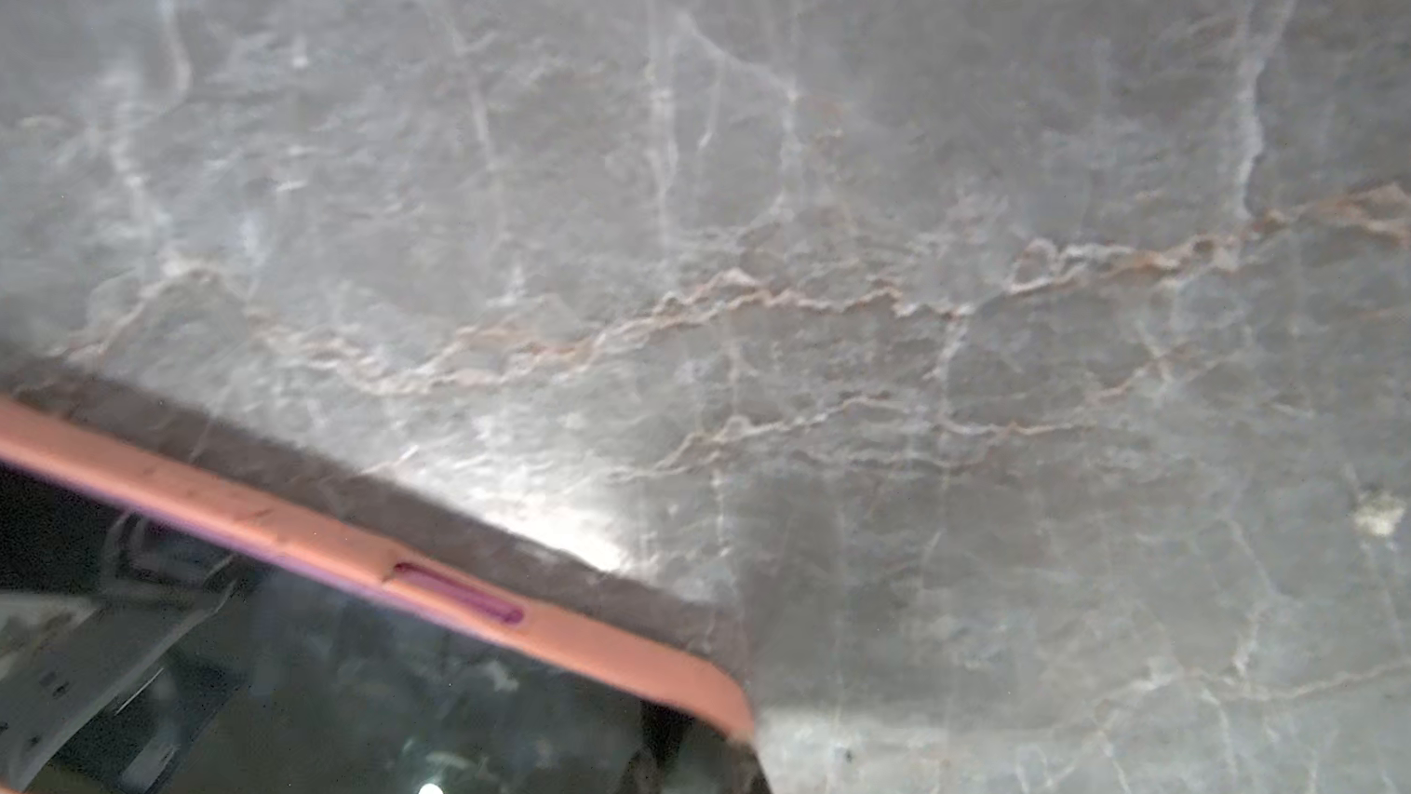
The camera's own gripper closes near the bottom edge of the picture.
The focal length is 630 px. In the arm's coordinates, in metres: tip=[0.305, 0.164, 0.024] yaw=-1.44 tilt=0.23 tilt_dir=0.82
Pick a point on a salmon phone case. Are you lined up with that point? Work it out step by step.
Salmon phone case: pixel (41, 446)
Going straight down, the gripper lands at: (686, 760)
Offset right in the image ≈ -0.103 m
Offset up in the image ≈ 0.044 m
Image right, in the arm's axes = (cos(yaw), sin(yaw)) = (cos(-1.44), sin(-1.44)) = (0.130, -0.991)
Image up, in the arm's axes = (-sin(yaw), cos(yaw)) = (0.991, 0.130)
Move = offset right × image right + offset up × image up = -0.103 × (0.130, -0.991) + 0.044 × (0.991, 0.130) = (0.030, 0.108) m
New position = tip + move = (0.305, 0.164) + (0.030, 0.108) = (0.335, 0.272) m
Length of the move = √(0.030² + 0.108²) = 0.112 m
Lined up (within 0.02 m)? 0.112 ≥ 0.02, so no
